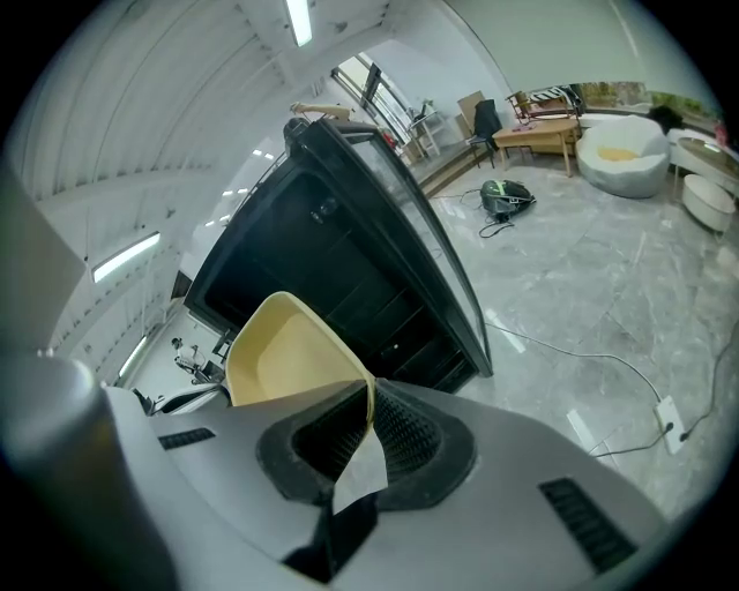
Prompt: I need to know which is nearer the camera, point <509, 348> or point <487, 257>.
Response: point <509, 348>

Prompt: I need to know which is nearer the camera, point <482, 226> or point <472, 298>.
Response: point <472, 298>

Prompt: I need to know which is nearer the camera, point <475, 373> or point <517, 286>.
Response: point <475, 373>

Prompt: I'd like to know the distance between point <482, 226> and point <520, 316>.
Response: 0.951 metres

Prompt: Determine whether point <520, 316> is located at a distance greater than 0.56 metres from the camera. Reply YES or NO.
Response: YES

